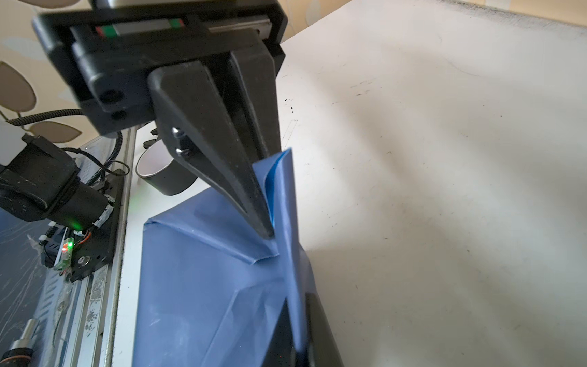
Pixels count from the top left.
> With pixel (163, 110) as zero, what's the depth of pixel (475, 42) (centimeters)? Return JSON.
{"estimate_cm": 24.0}
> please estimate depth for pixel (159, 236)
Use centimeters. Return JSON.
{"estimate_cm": 15.8}
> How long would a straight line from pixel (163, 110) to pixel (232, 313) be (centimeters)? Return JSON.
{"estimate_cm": 9.9}
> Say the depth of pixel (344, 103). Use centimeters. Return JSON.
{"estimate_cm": 36.5}
